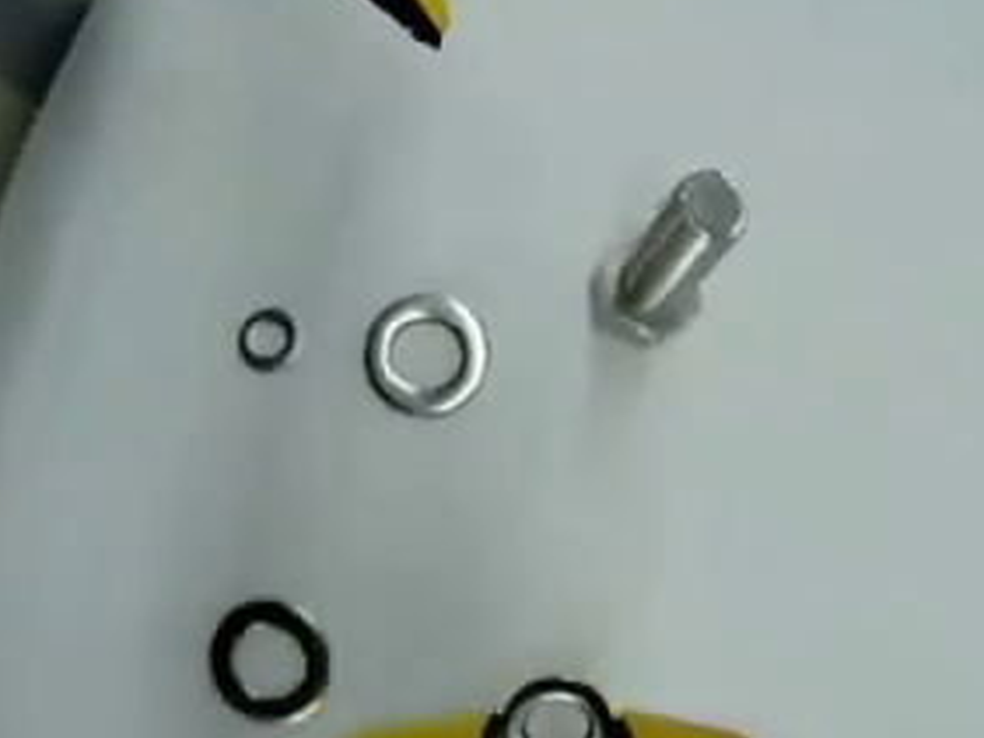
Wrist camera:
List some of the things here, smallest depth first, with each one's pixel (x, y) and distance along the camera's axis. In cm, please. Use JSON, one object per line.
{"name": "small metal bolt", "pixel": [646, 295], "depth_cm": 19.9}
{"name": "silver metal washer", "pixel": [449, 313], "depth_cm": 21.5}

